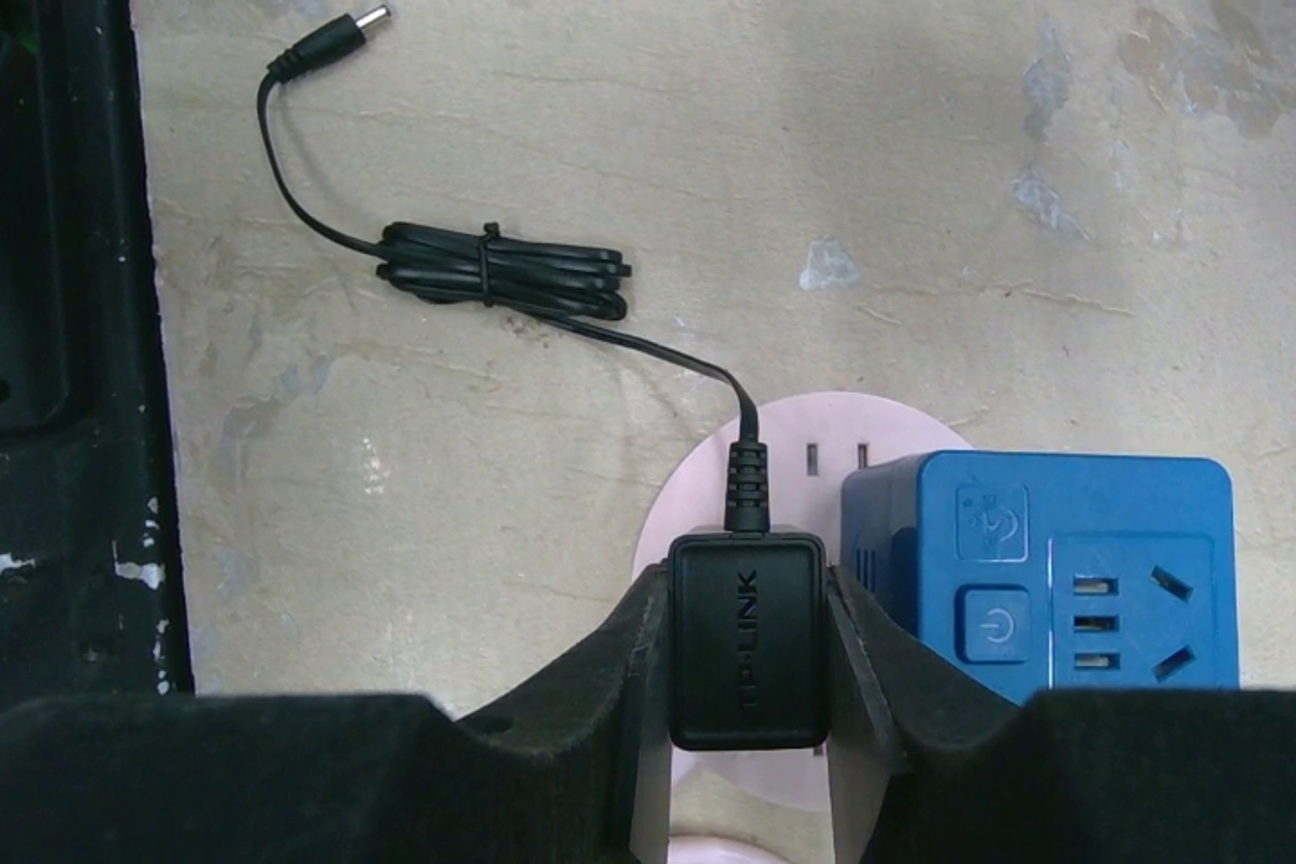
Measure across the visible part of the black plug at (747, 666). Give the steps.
Physical size ≈ 3.3 cm
Edge pixels: (744, 537), (749, 750)
Size in pixels = √((749 − 744)² + (750 − 537)²) = 213 px
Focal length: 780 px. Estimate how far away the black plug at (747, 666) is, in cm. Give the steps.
Depth = focal length × physical size ÷ size in pixels = 780 × 3.3 ÷ 213 = 12.1 cm
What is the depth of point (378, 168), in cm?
21.3
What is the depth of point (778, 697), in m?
0.123
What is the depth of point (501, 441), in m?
0.210
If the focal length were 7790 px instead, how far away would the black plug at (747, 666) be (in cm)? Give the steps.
Depth = focal length × physical size ÷ size in pixels = 7790 × 3.3 ÷ 213 = 120.7 cm
